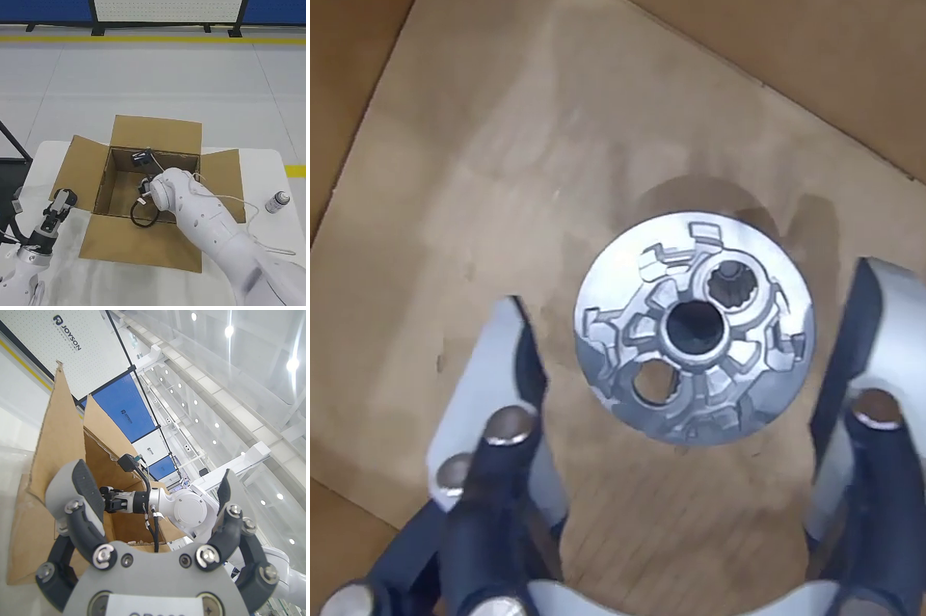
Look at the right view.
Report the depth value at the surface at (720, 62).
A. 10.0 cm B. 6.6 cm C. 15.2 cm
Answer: C.
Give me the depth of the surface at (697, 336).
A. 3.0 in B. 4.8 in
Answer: B.
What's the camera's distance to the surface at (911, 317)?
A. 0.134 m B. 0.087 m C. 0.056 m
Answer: B.
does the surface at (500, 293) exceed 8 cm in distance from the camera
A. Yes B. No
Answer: A.
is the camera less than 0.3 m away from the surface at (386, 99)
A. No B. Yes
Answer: B.
